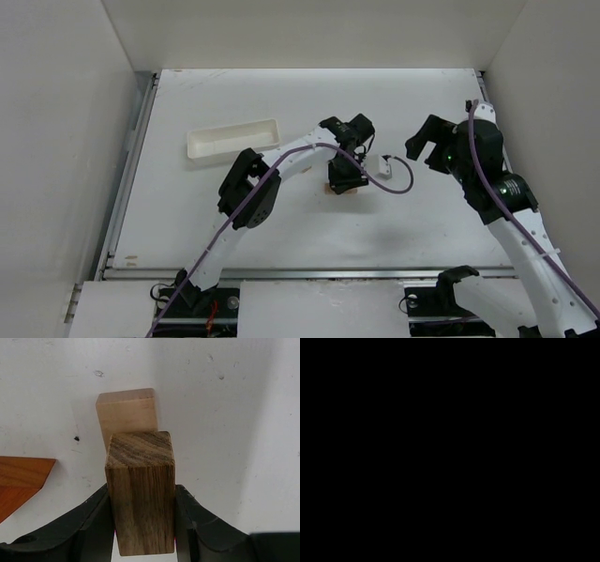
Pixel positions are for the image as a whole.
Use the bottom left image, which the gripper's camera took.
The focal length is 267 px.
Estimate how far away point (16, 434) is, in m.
0.15
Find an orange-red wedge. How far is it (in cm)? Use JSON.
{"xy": [3, 487], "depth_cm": 13.8}
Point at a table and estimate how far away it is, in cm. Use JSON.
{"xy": [275, 396], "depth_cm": 14.6}
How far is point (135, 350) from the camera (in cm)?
13.0
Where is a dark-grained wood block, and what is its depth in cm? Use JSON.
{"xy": [140, 478], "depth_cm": 11.1}
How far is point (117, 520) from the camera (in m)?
0.12
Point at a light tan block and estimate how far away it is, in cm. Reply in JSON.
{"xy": [126, 411], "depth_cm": 13.3}
